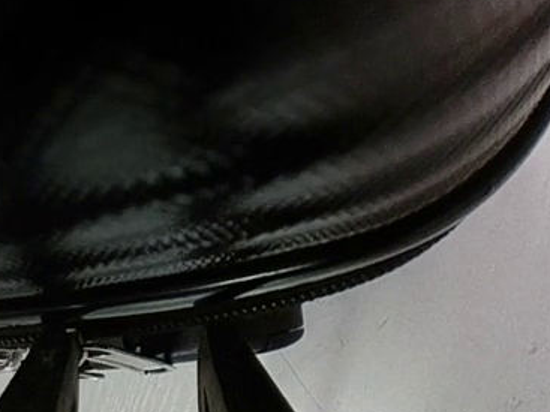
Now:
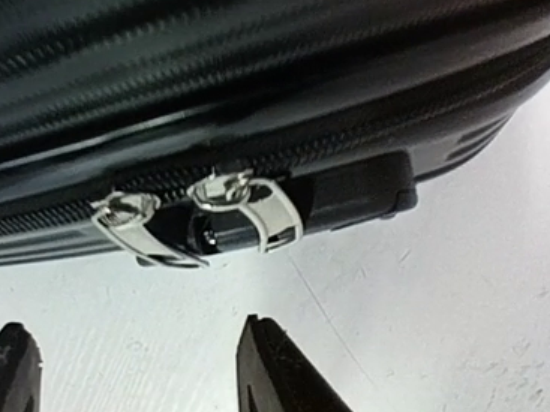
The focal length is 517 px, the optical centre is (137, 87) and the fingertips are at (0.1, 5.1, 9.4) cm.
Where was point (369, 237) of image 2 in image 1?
[345, 306]
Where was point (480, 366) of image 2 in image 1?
out of view
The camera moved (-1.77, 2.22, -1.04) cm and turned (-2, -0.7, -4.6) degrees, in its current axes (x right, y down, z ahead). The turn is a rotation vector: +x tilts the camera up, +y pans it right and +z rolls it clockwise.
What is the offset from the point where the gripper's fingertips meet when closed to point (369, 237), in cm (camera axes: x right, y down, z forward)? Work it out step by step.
In image 1: (345, 306)
Lens distortion: too large to triangulate
Depth by eye ≈ 18.3 cm
Right of the camera ≈ 9.1 cm
Down from the camera ≈ 5.9 cm
Offset = (right, down, depth) − fingertips = (9.1, 5.9, 18.3) − (0.1, 5.1, 9.4) = (9.0, 0.8, 8.9) cm
Between the fingers? no
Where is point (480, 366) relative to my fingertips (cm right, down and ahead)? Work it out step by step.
In image 1: out of view, so can't triangulate
Depth by eye ≈ 14.3 cm
Right of the camera ≈ 12.7 cm
Down from the camera ≈ 10.4 cm
Offset = (right, down, depth) − fingertips = (12.7, 10.4, 14.3) − (0.1, 5.1, 9.4) = (12.6, 5.3, 4.9) cm
Between the fingers? no
